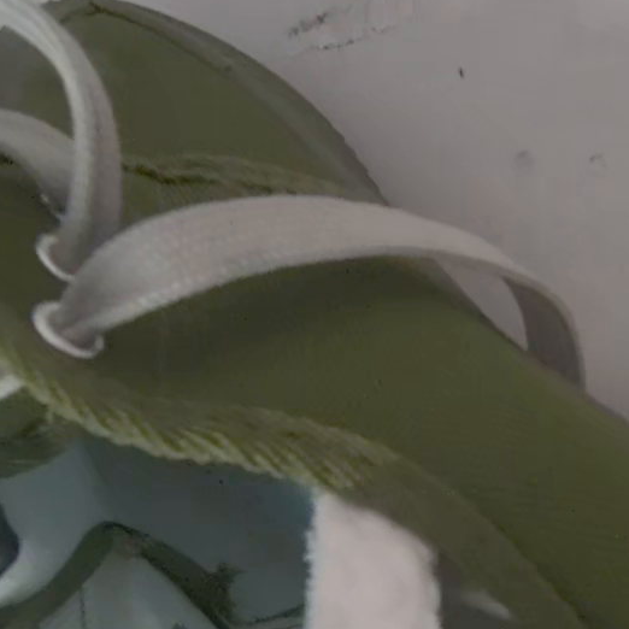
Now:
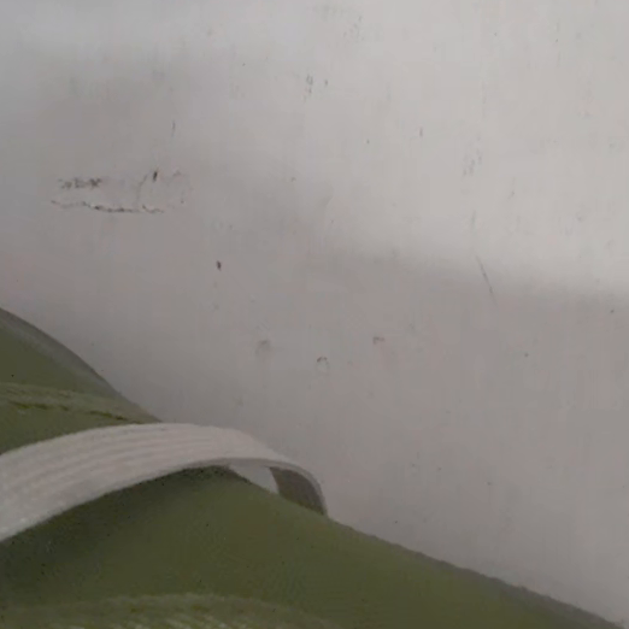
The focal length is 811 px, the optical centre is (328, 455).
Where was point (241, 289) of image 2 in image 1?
[489, 92]
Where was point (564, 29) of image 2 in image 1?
out of view
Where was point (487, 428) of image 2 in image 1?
out of view
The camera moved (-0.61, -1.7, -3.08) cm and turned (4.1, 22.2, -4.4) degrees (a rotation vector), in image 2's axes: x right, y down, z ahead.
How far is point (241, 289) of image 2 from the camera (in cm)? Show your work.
In image 1: (489, 92)
Lens distortion: small, but non-square pixels can throw off triangulation
Depth: about 19.2 cm
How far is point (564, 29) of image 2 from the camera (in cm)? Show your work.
In image 1: out of view, so can't triangulate
Depth: about 16.8 cm
